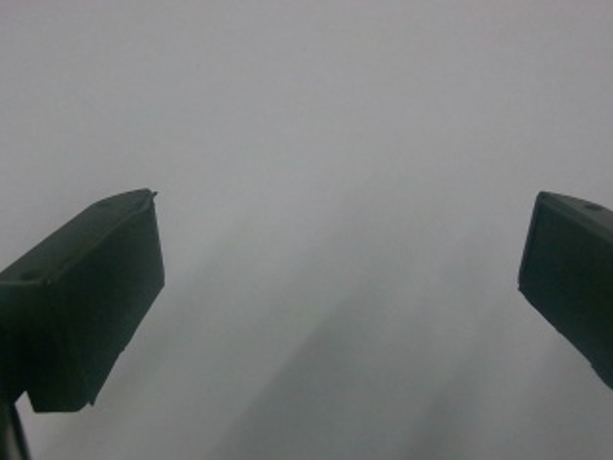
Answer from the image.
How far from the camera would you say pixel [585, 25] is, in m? 0.203 m.
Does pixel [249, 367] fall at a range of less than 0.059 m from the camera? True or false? False.
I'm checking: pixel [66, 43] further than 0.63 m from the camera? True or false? False.
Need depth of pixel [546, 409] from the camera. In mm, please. 111 mm.
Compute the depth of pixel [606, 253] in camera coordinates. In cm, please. 7.3 cm.
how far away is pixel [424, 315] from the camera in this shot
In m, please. 0.132 m.
